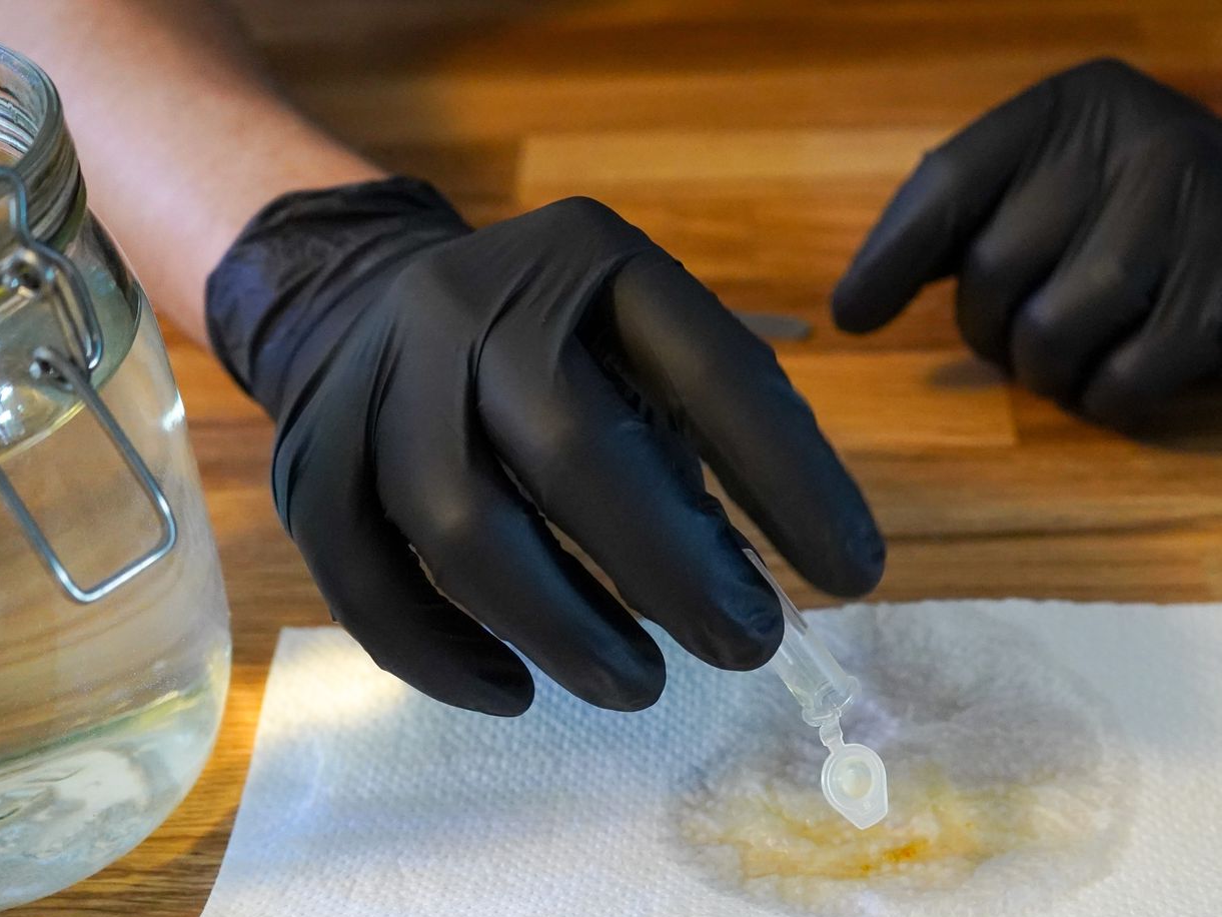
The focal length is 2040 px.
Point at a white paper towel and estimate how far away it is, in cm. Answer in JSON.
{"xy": [589, 802], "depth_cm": 38.3}
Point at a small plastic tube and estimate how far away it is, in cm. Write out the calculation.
Location: (826, 714)
Endpoints: (748, 548), (872, 824)
Size in the image = √((872 − 748)² + (824 − 548)²) = 303 px
Real size ≈ 5.5 cm
Distance = focal length × real size ÷ size in the image = 2040 × 5.5 ÷ 303 = 37.0 cm
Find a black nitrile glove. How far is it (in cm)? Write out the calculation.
Location: (525, 443)
Endpoints: (213, 275), (856, 594)
Size in the image = √((856 − 213)² + (594 − 275)²) = 718 px
Real size ≈ 12.7 cm
Distance = focal length × real size ÷ size in the image = 2040 × 12.7 ÷ 718 = 36.1 cm
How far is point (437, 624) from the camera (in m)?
0.372
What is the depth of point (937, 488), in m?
0.456
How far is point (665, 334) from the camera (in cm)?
35.9
